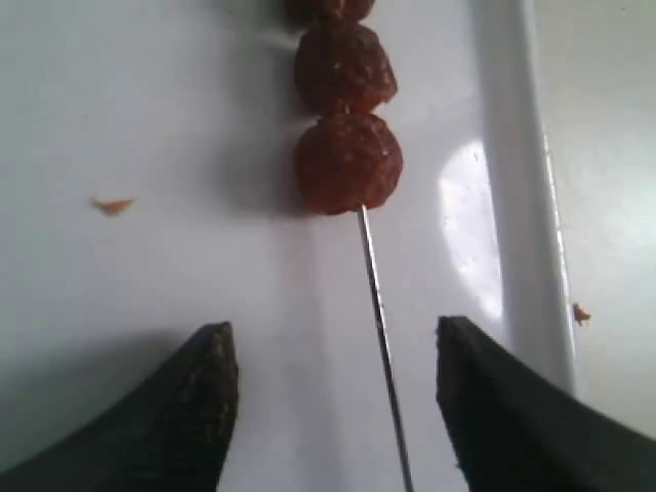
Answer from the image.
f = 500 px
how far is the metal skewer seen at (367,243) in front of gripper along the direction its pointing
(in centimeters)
3.3 cm
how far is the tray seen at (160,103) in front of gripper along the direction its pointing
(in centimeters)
2.8 cm
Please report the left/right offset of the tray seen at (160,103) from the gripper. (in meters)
Left by 0.043 m
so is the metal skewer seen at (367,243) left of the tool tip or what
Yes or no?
No
